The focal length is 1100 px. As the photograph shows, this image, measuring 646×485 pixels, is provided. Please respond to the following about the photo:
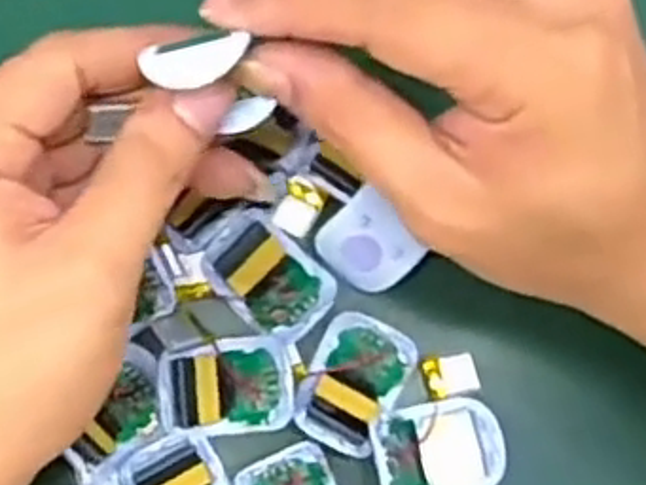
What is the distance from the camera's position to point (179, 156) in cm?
28.3

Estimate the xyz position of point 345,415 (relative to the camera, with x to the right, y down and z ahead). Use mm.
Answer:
(7, 55, 357)

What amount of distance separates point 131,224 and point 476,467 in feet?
0.494

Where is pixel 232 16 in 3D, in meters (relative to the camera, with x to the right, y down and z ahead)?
(-0.022, -0.056, 0.267)

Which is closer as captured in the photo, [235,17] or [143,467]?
[235,17]

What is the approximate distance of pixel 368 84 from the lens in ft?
0.903

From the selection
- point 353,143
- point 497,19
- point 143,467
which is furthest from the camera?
point 143,467

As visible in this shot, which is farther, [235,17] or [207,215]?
[207,215]

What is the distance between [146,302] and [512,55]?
0.161 m

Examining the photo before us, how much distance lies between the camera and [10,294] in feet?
0.854

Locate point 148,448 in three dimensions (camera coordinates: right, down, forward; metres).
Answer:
(-0.055, 0.064, 0.349)

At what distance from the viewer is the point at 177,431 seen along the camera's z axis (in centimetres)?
35.0

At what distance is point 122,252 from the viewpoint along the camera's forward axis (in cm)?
27.1

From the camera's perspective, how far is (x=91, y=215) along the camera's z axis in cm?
26.9

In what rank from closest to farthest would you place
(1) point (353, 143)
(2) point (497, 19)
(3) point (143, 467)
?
(2) point (497, 19), (1) point (353, 143), (3) point (143, 467)

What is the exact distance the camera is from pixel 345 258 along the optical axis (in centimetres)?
36.4

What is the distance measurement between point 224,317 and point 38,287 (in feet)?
0.374

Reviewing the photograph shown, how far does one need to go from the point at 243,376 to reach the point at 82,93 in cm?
11.8

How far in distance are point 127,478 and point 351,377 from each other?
7.8 cm

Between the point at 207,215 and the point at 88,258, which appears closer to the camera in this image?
the point at 88,258

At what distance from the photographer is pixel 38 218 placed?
26.9 cm

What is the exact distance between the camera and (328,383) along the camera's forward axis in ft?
1.183

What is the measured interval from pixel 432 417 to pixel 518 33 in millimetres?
156
